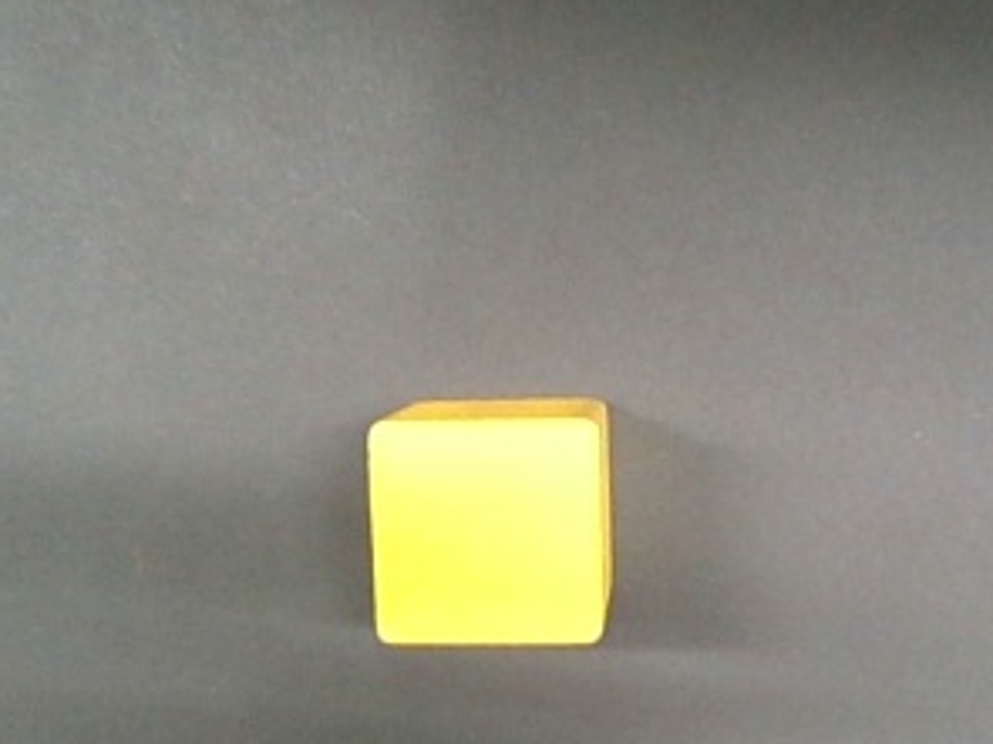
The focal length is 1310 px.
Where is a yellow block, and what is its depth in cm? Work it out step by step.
Position in the image: (489, 493)
Endpoints: (371, 521), (610, 521)
Size in pixels = 610 - 371 = 239 px
True size ~ 5.1 cm
Distance from the camera = focal length * true size / size in pixels = 1310 * 5.1 / 239 = 28.0 cm
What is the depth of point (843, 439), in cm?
32.9
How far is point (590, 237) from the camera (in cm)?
32.2
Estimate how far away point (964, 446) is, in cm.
32.9
